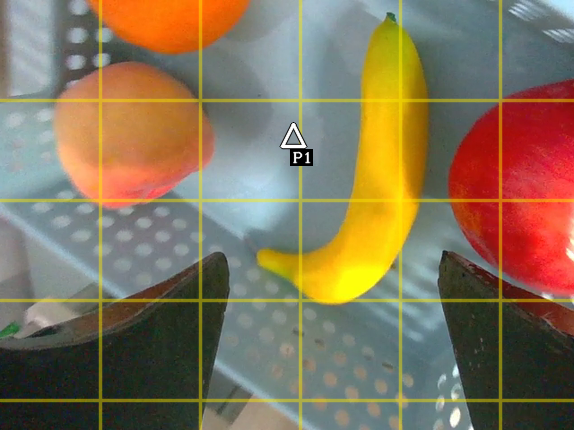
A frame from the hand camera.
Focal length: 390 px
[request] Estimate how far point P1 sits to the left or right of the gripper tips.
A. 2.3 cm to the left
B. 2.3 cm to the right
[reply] A. 2.3 cm to the left
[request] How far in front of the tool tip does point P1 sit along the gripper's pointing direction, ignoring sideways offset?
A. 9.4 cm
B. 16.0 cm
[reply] A. 9.4 cm
